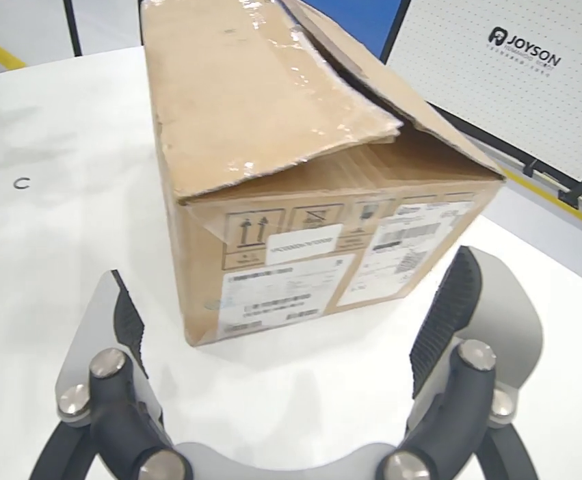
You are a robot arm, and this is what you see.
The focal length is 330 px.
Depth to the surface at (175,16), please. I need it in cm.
Close to 28.3 cm.

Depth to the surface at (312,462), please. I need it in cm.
Close to 24.2 cm.

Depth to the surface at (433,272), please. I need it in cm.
Close to 39.4 cm.

